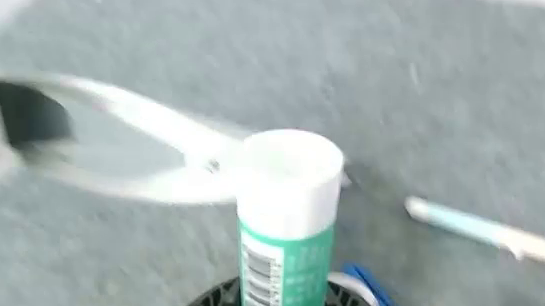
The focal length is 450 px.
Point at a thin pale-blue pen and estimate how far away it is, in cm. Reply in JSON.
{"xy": [500, 236], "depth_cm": 30.1}
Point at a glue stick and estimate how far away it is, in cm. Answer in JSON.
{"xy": [285, 255], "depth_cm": 9.9}
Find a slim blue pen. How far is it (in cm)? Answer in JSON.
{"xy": [372, 285], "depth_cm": 30.0}
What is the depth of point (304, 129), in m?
0.379
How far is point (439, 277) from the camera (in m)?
0.296
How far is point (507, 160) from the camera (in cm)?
32.8
